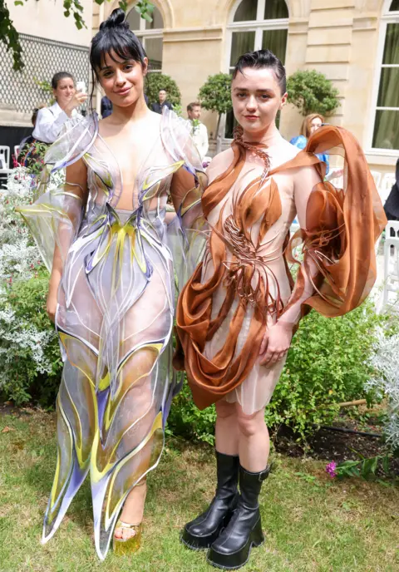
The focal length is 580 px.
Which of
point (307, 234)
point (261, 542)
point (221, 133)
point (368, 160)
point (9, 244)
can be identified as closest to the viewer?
point (307, 234)

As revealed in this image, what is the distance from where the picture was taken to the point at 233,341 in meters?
2.10

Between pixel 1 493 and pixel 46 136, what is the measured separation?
4.12m

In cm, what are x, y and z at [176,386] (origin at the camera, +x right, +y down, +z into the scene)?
(-10, 43, 251)

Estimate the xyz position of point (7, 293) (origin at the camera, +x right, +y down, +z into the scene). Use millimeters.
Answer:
(-1149, 42, 3484)

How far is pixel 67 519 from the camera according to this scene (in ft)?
8.36

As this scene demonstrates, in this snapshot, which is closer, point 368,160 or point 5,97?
point 368,160

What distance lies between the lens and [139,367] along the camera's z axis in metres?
2.23

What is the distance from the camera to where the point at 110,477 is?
7.38 feet

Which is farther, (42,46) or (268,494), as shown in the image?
(42,46)

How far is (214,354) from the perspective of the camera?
86.1 inches

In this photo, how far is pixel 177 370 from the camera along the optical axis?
96.3 inches

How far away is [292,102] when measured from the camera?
11672 mm

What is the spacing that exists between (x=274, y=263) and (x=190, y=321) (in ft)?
1.24

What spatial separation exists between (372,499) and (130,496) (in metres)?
1.22

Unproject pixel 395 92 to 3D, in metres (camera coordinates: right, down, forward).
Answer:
(3.77, -3.73, 11.25)

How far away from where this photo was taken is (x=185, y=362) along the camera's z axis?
2.26m

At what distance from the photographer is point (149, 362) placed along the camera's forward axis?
2.24 meters

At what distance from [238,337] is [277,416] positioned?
0.99 m

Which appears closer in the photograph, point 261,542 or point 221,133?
point 261,542

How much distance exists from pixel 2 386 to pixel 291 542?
194 centimetres

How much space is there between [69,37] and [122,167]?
58.1 ft

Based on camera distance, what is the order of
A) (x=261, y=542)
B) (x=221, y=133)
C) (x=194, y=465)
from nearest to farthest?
(x=261, y=542) < (x=194, y=465) < (x=221, y=133)
